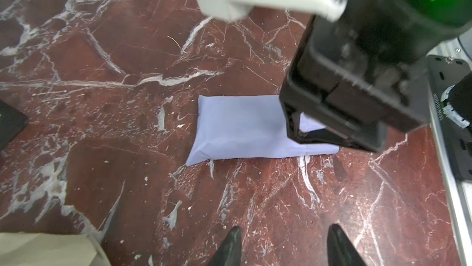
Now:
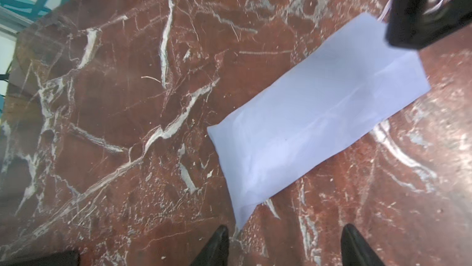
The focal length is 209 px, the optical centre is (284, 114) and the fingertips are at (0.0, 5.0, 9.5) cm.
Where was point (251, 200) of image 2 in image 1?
[198, 156]
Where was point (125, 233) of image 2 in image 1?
[83, 128]
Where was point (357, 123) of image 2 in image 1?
[293, 148]
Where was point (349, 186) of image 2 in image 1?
[268, 182]
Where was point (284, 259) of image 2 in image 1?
[200, 205]
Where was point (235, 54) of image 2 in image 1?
[242, 65]
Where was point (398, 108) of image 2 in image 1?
[319, 152]
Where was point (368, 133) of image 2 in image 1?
[296, 157]
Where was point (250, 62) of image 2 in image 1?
[249, 76]
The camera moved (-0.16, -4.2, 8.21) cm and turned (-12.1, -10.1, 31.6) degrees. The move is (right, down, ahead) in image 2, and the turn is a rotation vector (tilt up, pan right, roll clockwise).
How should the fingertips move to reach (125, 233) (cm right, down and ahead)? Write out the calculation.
Same point in image 1: (83, 128)
Lens distortion: small, but non-square pixels can throw off triangulation
Depth by eye ≈ 21.6 cm
Right of the camera ≈ -16.6 cm
Down from the camera ≈ 11.6 cm
From the fingertips = (right, down, depth) − fingertips = (-16.6, 11.6, 21.6) − (0.0, 5.0, 9.5) = (-16.6, 6.6, 12.1) cm
Is that point where the fingertips would close? no
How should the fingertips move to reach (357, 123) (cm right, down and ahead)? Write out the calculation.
Same point in image 1: (293, 148)
Lens distortion: small
Corrected for the turn = (293, 148) rotated by (12.1, 10.1, -31.6) degrees = (334, 86)
Parallax in y = 86 − 123 = -37 px
Pixels from centre = 86 − 114 = -28 px
Depth = (focal length × move down − pixels from centre × move ahead) ÷ parallax = (209 × (-4.2) − (-28) × 8.21) ÷ (-37) = (-877.8 − (-229.88)) ÷ (-37) = -647.92 ÷ (-37) = 17.5 cm
Right of the camera = (x − centre x) × depth ÷ focal length = (357 − 284) × 17.5 ÷ 209 = 6.1 cm
Down from the camera = (y − centre y) × depth ÷ focal length = (123 − 114) × 17.5 ÷ 209 = 0.8 cm
From the fingertips = (right, down, depth) − fingertips = (6.1, 0.8, 17.5) − (0.0, 5.0, 9.5) = (6.1, -4.2, 8.0) cm
Is that point where the fingertips would close? no
